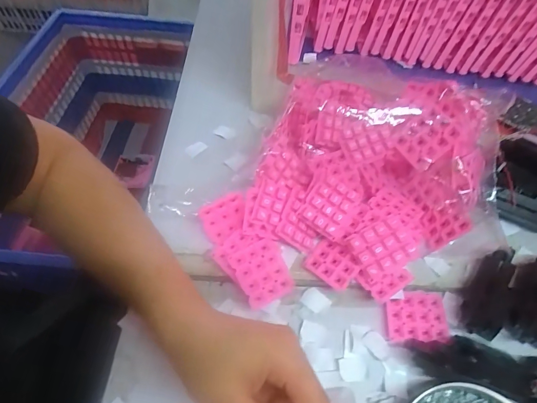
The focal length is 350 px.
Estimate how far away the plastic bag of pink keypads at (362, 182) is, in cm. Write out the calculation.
Endpoints: (205, 205), (478, 203)
True size ~ 29.7 cm
Size in pixels = sqrt((478 - 205)**2 + (205 - 203)**2) = 273 px
Distance = focal length * true size / size in pixels = 350 * 29.7 / 273 = 38.1 cm
